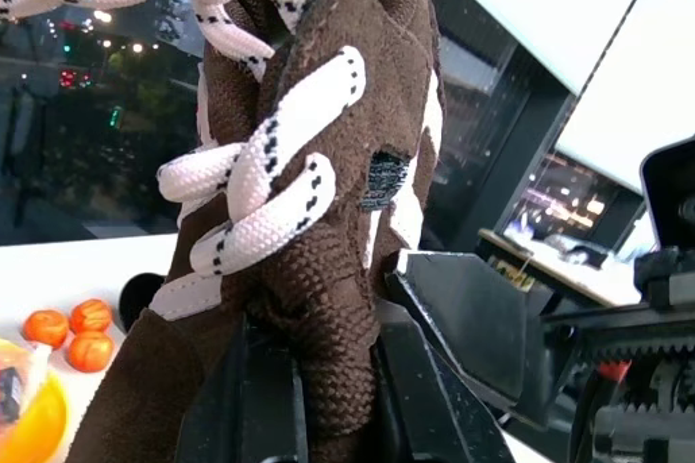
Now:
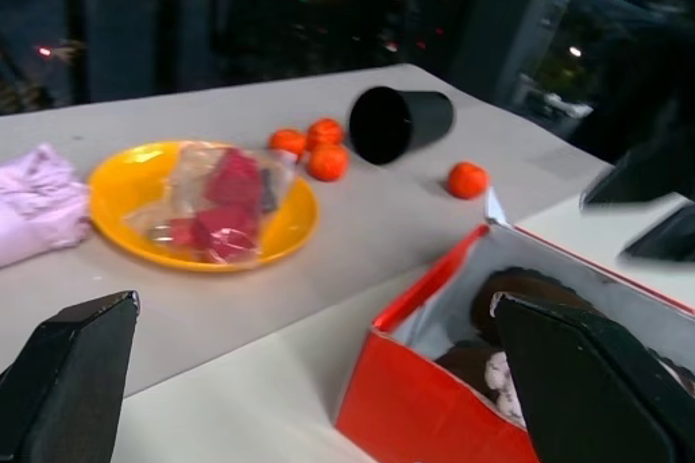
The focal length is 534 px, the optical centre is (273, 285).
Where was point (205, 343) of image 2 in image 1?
out of view
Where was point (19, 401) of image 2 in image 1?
on the gripper
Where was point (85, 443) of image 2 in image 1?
on the gripper
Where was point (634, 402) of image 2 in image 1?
on the gripper
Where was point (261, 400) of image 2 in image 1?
out of view
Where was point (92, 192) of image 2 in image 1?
out of view
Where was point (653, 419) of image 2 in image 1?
on the gripper
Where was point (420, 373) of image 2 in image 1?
out of view
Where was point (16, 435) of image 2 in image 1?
on the gripper
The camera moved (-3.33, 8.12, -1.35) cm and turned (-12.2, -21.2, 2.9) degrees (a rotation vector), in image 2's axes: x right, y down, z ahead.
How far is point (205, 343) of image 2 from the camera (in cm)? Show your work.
Same point in image 1: out of view, so can't triangulate
Depth ≈ 35.0 cm
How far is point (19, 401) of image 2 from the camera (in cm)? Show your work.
Same point in image 1: it moves with the camera, so can't triangulate
Depth ≈ 6.5 cm
